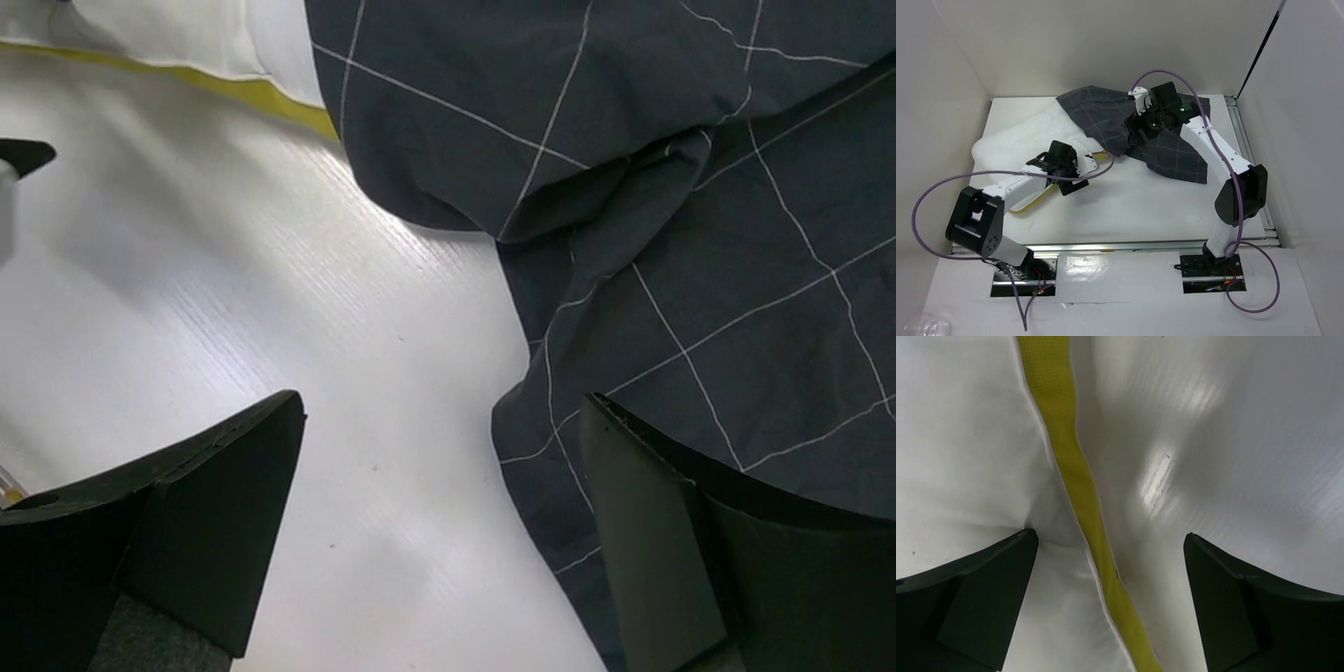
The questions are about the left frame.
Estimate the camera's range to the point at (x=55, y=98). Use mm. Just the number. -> 344
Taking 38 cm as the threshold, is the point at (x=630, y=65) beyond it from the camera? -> No
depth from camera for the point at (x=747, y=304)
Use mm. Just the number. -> 333
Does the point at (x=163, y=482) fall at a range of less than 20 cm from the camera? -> Yes
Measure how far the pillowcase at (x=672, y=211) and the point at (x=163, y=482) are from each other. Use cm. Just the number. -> 29.1
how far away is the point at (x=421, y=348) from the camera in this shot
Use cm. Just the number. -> 34.8
